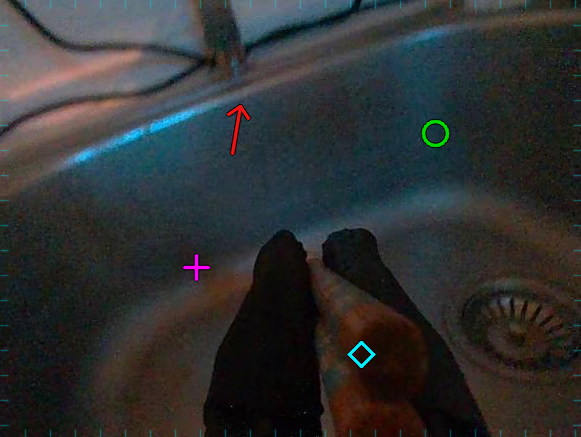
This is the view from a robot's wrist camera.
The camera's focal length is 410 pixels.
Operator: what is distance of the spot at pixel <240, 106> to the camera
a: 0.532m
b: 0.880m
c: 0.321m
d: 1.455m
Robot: c
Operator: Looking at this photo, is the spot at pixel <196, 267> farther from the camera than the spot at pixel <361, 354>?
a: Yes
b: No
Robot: a
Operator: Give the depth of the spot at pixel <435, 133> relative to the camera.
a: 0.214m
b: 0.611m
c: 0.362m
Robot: c
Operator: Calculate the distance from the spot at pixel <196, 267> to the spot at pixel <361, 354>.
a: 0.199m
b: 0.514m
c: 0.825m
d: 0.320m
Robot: d
